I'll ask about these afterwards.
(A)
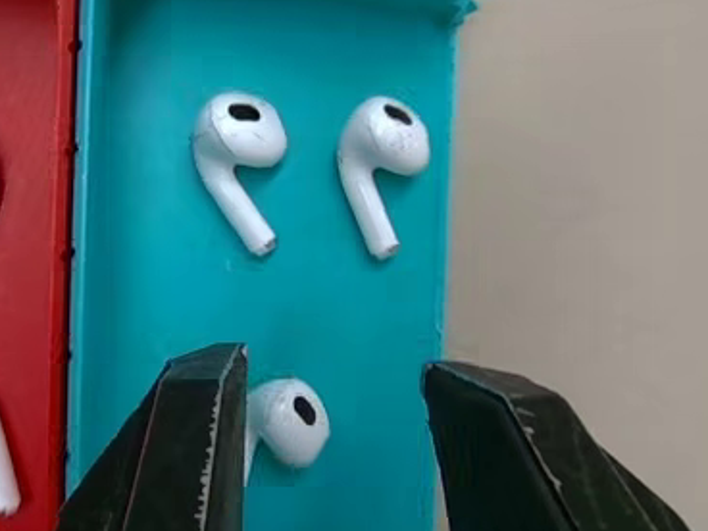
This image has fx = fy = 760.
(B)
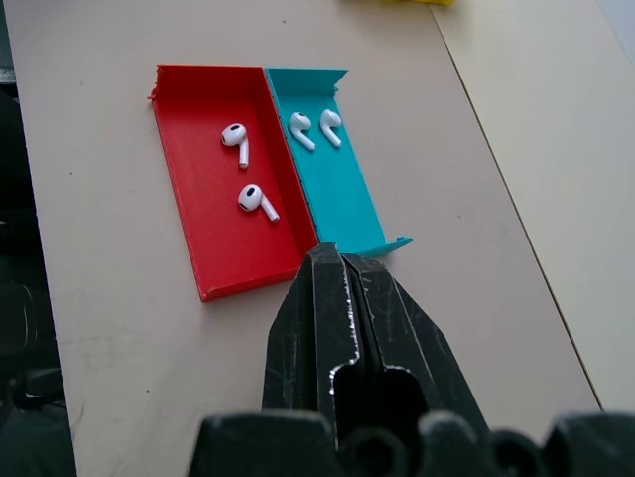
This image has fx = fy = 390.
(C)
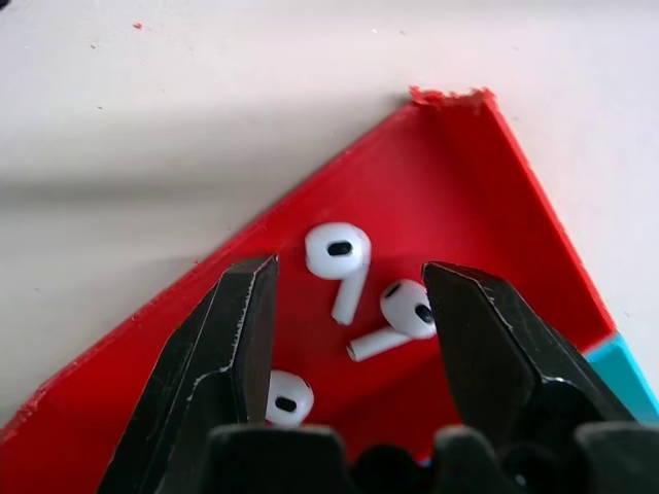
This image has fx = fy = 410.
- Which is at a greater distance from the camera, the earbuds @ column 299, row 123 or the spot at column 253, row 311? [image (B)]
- the earbuds @ column 299, row 123
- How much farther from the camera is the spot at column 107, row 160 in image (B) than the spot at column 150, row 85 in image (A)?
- 9.2 centimetres
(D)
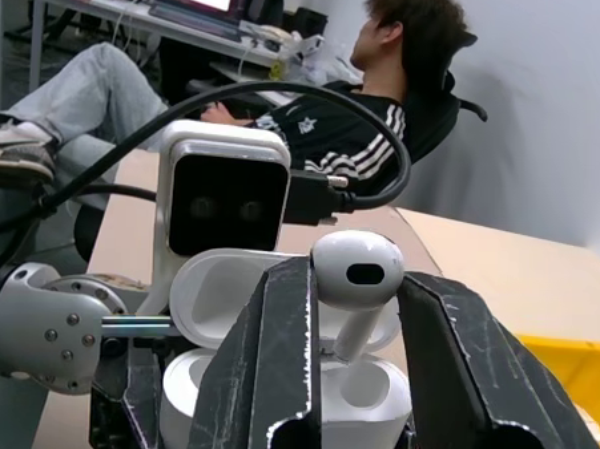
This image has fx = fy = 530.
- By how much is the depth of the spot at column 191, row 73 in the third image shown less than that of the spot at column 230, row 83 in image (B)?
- 17.3 centimetres
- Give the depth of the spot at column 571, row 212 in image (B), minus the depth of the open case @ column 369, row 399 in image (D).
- 29.0 centimetres
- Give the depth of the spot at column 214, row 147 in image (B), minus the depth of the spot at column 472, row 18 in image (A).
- 9.8 centimetres
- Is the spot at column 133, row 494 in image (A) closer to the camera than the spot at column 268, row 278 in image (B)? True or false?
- true
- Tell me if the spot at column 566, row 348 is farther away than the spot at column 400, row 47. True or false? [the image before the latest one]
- false
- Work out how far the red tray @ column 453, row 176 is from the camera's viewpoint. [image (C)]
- approx. 10.6 centimetres
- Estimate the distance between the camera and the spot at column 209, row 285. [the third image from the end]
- approx. 23.8 centimetres
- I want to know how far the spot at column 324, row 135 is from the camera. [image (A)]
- approx. 15.9 centimetres
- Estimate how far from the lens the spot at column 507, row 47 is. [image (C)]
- approx. 10.5 centimetres
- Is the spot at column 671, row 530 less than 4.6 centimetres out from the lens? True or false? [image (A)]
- false
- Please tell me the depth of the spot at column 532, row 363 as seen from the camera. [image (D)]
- approx. 6.7 centimetres
